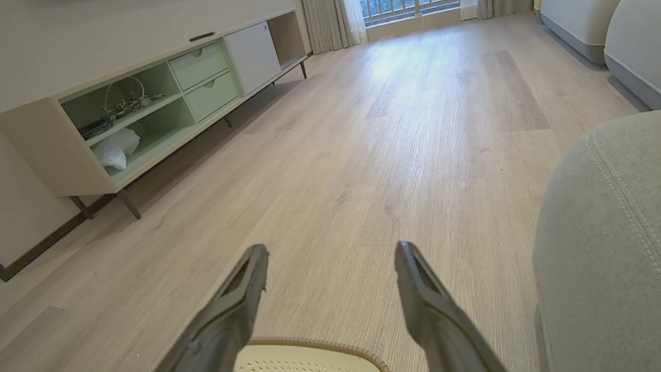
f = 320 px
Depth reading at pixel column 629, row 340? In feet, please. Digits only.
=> 0.7
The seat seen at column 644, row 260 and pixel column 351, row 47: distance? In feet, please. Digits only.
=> 11.8
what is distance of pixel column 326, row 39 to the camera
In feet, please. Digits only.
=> 11.6
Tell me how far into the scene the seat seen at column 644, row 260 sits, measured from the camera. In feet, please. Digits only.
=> 0.7
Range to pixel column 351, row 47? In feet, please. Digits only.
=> 11.4
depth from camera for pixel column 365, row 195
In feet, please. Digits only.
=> 3.3
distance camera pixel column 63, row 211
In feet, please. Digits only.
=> 4.2
